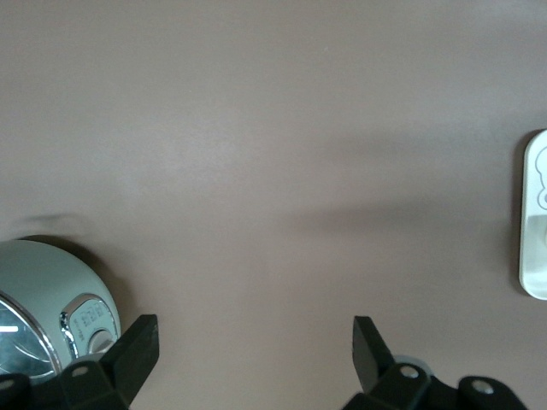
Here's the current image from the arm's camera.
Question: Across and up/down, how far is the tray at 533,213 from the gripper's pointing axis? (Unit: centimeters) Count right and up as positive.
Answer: (+33.8, +3.3)

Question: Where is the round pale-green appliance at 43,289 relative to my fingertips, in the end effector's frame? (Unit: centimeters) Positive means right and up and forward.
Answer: (-25.0, -4.6, +19.8)

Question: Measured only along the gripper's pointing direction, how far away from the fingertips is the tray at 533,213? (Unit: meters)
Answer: 0.259

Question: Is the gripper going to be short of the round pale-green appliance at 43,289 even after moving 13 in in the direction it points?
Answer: no

